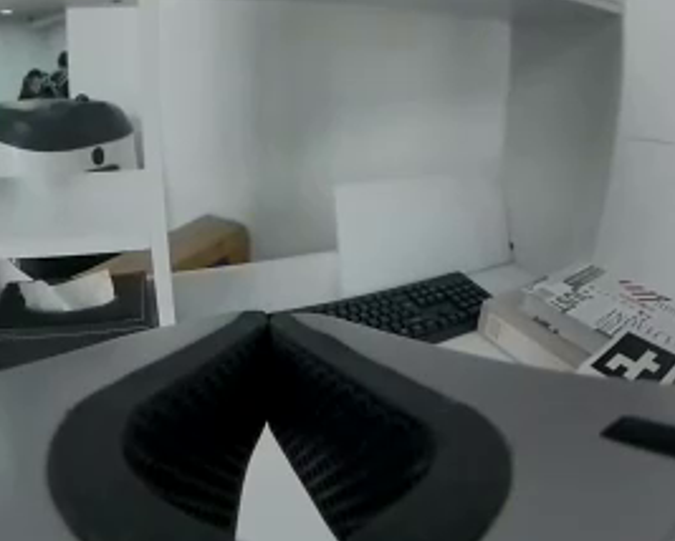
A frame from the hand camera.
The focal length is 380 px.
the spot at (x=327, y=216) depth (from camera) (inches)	42.7
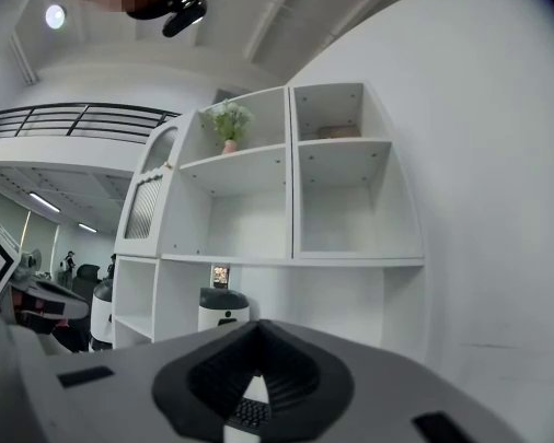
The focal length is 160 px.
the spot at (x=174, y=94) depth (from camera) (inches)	94.4
